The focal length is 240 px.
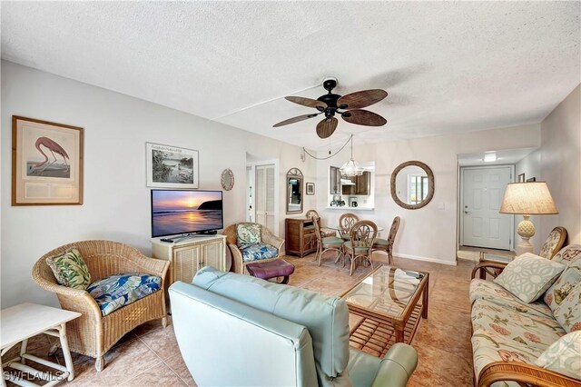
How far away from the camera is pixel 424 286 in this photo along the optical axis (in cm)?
248

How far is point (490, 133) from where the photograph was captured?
422 centimetres

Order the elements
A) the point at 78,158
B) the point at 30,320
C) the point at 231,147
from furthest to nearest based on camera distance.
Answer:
the point at 231,147 > the point at 78,158 > the point at 30,320

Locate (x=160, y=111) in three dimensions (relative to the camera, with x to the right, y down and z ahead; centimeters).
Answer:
(-173, -109, 321)

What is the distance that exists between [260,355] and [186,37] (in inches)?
83.0

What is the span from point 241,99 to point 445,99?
2.49 meters

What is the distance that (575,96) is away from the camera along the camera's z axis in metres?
2.59

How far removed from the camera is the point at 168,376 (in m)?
1.78

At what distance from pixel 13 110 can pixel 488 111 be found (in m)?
5.35

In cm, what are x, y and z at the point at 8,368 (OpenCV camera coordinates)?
(-213, 132, 182)

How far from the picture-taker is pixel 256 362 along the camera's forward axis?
0.90 meters

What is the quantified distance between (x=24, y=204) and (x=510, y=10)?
4075 millimetres

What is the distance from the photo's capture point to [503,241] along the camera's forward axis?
5.70 metres

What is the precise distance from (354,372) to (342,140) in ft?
14.7

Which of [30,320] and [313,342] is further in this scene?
[30,320]

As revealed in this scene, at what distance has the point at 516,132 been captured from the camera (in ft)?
13.1

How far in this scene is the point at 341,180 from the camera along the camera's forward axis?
21.4 ft

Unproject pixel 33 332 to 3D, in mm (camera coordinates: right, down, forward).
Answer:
(-1683, 911, 1579)

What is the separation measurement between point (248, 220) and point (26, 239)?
12.2 ft

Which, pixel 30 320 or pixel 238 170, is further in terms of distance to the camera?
pixel 238 170

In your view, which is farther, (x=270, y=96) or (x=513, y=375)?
(x=270, y=96)

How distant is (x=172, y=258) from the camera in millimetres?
2662

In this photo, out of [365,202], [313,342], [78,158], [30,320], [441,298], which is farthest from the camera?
[365,202]
